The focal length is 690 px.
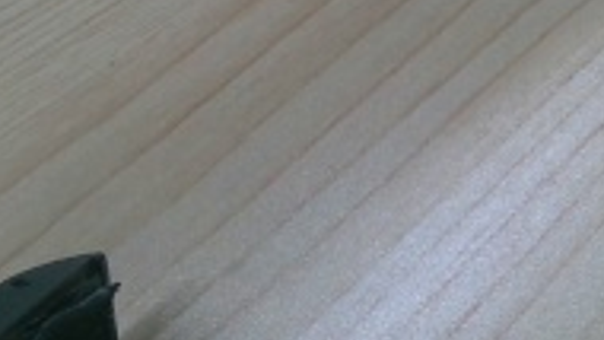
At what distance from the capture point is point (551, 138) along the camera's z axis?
0.371 feet

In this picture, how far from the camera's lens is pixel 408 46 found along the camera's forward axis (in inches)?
4.96

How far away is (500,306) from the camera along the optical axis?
0.326 feet

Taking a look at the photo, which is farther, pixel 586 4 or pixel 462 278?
pixel 586 4

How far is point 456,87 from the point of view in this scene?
0.120 meters

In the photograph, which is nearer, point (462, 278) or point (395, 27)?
point (462, 278)

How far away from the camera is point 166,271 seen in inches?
4.27

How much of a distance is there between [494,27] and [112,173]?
0.072 metres

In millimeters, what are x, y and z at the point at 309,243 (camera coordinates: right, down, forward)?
(2, 12, 108)

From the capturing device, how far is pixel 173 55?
0.428ft

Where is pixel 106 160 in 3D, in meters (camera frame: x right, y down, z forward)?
(-0.032, -0.001, 0.120)

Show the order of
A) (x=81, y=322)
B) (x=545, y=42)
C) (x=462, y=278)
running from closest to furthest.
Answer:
(x=81, y=322) → (x=462, y=278) → (x=545, y=42)

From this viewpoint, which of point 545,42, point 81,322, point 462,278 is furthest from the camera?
point 545,42

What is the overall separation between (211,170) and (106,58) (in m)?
0.032

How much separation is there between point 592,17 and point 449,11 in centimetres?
2.6

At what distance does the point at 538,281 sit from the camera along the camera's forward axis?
0.330 ft

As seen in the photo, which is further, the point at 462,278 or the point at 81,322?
the point at 462,278

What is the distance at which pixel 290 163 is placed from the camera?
4.57 inches

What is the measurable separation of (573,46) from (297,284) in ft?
0.217

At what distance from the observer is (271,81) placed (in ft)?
0.411

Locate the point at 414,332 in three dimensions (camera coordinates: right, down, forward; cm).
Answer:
(1.7, 2.4, 9.9)

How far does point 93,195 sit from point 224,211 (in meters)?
0.022

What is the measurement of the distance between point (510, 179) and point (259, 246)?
0.042 m
